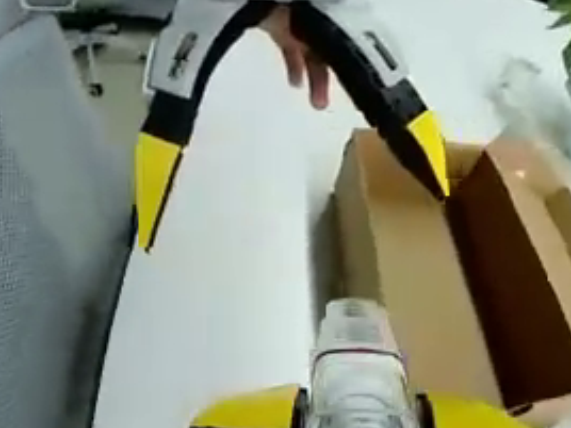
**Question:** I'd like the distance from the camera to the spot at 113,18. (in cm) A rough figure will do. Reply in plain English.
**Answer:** The spot at 113,18 has a depth from the camera of 209 cm.

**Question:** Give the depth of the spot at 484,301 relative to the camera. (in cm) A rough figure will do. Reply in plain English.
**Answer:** Seen from the camera, the spot at 484,301 lies at a depth of 41 cm.

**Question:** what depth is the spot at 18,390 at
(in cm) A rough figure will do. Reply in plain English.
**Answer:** Measured from the camera, the spot at 18,390 is 25 cm away.

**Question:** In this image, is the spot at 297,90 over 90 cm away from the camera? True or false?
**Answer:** false

